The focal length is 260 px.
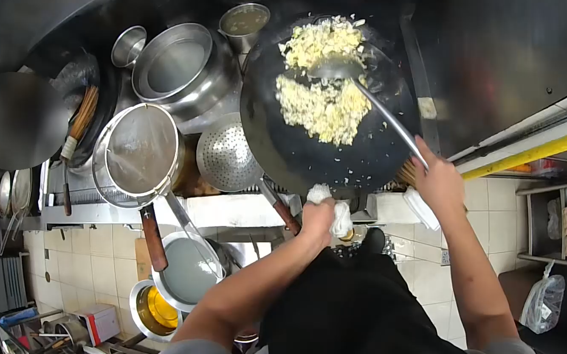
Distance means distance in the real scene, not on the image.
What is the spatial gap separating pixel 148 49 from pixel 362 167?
84.0 cm

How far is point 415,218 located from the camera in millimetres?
668

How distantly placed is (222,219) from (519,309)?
159.7 cm

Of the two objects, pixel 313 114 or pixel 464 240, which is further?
pixel 313 114

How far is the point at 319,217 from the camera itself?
50.3 cm

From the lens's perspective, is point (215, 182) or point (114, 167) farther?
point (215, 182)

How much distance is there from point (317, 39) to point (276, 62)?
0.432 feet

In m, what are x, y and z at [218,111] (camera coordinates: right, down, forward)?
(-0.233, -0.235, 0.897)

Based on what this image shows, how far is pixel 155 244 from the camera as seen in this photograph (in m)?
0.544

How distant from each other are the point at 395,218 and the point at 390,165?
170 millimetres

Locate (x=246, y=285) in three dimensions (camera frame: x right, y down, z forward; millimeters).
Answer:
(-66, 181, 411)

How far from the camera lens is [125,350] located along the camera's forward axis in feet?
2.188

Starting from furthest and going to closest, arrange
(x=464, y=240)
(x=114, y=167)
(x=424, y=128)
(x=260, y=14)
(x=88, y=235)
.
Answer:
1. (x=88, y=235)
2. (x=260, y=14)
3. (x=424, y=128)
4. (x=114, y=167)
5. (x=464, y=240)

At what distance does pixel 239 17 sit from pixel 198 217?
2.268 feet

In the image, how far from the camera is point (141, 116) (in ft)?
2.065

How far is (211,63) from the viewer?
771 mm

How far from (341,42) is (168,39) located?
2.046ft

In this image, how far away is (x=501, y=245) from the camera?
1.226m

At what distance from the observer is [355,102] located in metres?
0.685

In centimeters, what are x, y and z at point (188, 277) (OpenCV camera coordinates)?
(-35.5, 35.1, 85.6)

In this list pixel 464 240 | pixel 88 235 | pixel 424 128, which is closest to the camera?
pixel 464 240

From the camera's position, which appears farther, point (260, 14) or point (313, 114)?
point (260, 14)

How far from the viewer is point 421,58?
75.6 cm
